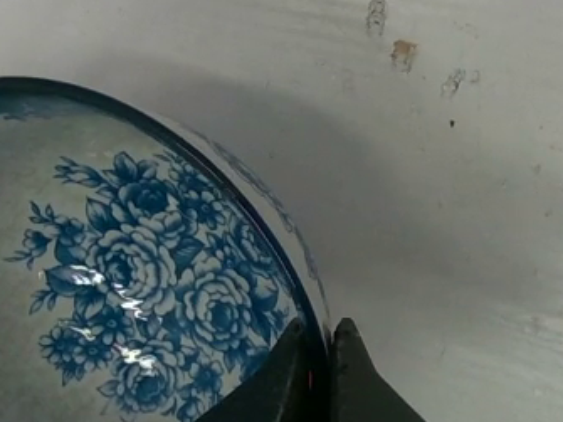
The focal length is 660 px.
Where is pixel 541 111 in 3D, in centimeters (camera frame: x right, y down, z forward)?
(6.2, -2.3, 15.1)

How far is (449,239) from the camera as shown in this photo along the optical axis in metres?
0.166

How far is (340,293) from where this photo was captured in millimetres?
181

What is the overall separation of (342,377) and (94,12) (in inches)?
5.06

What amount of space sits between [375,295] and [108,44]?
0.100m

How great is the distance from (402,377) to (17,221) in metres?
0.110

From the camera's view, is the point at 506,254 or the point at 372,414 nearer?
the point at 372,414

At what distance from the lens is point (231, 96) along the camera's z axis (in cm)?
17.8

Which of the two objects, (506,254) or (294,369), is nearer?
(294,369)

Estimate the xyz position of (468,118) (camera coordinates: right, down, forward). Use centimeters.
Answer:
(4.6, -2.2, 15.7)

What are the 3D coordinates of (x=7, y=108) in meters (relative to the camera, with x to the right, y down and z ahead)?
(-0.059, -0.022, 0.152)

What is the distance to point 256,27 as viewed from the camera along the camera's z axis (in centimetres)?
17.1

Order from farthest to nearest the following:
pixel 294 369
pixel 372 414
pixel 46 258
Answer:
pixel 46 258
pixel 294 369
pixel 372 414

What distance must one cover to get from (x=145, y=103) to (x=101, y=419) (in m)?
0.087

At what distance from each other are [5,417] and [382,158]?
4.70 inches

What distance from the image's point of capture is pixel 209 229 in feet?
0.532

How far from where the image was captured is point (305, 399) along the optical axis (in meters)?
0.122

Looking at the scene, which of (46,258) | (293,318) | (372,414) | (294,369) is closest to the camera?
(372,414)

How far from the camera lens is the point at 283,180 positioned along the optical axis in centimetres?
17.9

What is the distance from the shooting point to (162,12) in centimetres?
17.9

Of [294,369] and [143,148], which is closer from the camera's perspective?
[294,369]

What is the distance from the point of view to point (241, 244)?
158 mm

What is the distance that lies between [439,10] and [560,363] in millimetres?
95
